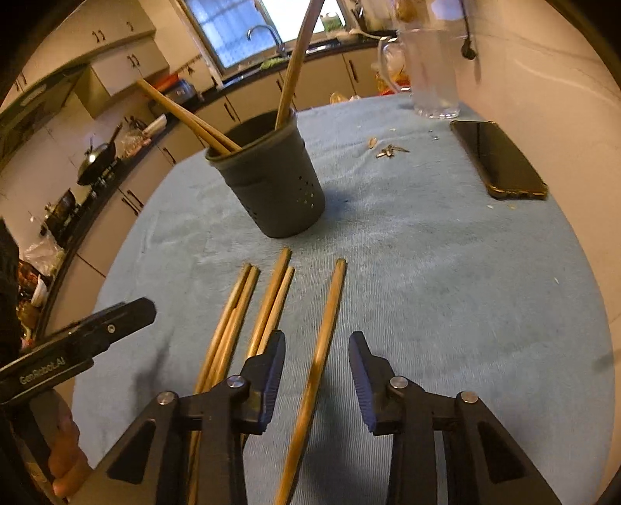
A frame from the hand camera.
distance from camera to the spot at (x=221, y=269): 9.0 inches.
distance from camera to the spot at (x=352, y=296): 6.7 inches.
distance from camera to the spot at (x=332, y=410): 5.2 inches.
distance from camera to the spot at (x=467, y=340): 4.9 inches.
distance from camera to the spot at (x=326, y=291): 7.0 inches.
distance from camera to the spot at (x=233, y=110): 45.8 inches.
